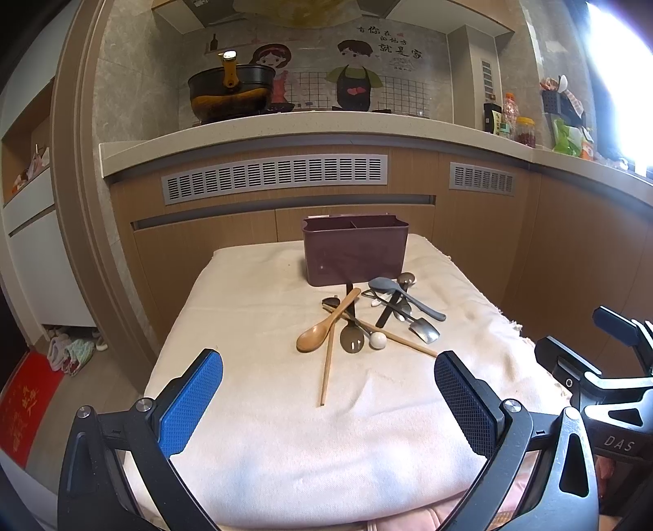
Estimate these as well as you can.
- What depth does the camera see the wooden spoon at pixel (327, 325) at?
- 33.9 cm
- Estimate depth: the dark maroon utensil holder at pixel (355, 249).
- 42.5 cm
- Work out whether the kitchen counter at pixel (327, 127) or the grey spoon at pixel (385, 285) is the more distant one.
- The kitchen counter
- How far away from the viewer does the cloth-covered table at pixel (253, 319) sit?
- 37.0 cm
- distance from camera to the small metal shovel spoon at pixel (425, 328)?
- 33.6 cm
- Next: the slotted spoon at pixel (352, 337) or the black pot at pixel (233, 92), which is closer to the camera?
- The slotted spoon
